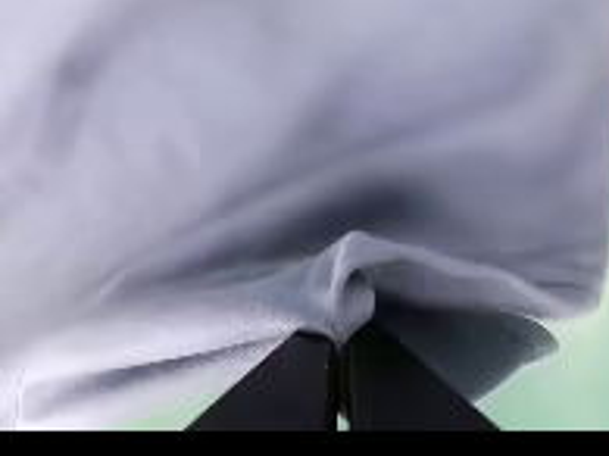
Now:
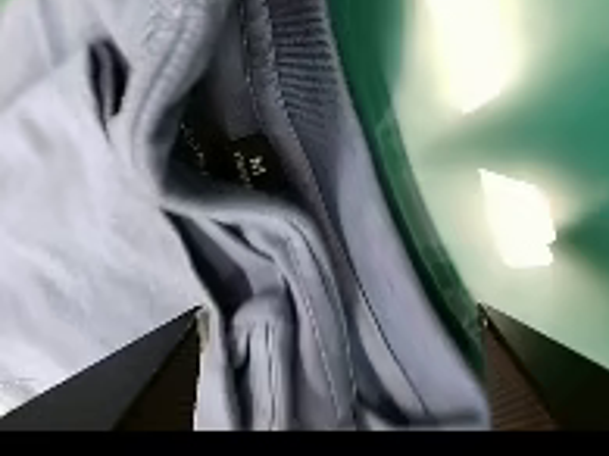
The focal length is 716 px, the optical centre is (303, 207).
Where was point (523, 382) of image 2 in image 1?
on the gripper
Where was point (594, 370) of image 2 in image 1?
on the gripper
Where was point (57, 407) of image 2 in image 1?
on the gripper
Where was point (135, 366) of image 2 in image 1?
on the gripper
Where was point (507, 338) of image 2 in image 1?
on the gripper
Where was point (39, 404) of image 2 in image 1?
on the gripper
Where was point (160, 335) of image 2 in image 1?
on the gripper
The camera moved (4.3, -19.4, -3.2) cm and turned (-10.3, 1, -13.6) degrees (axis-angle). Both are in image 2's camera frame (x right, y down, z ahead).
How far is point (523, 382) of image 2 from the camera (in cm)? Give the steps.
Match in image 1: it moves with the camera, so can't triangulate
Estimated depth ≈ 16.0 cm
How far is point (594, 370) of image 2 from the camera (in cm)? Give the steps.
Match in image 1: it moves with the camera, so can't triangulate
Estimated depth ≈ 14.9 cm
